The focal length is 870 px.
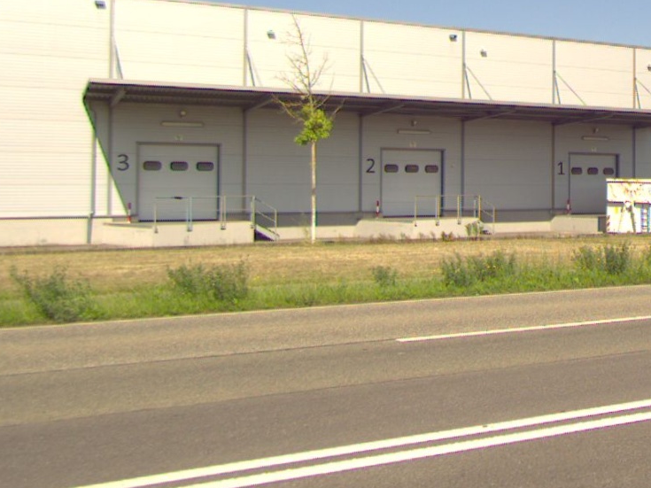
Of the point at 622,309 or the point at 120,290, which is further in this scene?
the point at 120,290

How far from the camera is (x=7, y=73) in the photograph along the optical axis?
3526 centimetres

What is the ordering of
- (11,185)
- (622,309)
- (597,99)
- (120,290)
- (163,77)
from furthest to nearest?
(597,99)
(11,185)
(163,77)
(120,290)
(622,309)

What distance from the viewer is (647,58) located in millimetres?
43439

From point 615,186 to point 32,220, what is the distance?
2342 centimetres

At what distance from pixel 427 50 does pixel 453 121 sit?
3.42 m

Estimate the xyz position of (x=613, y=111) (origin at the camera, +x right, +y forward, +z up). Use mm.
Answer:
(13625, 39867, 6039)

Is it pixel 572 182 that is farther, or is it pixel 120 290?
pixel 572 182

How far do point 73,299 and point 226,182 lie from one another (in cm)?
2733

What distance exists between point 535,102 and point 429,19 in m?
6.97

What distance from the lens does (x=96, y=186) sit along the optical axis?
3644 centimetres

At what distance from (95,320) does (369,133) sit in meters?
30.1

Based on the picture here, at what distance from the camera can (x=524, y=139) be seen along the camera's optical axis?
4164cm

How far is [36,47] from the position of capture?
3545 cm

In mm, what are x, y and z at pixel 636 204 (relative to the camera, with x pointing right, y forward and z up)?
(13603, 36853, 1555)

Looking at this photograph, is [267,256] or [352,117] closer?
[267,256]

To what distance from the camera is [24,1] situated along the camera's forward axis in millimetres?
35206

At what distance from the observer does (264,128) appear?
38.0 meters

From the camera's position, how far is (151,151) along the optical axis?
37.0 m

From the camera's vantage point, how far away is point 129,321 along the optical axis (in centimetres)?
1000

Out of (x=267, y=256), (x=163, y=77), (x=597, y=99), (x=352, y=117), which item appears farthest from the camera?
(x=597, y=99)

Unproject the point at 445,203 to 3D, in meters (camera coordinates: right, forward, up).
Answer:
(5.56, 40.56, 1.76)

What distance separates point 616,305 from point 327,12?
31027mm
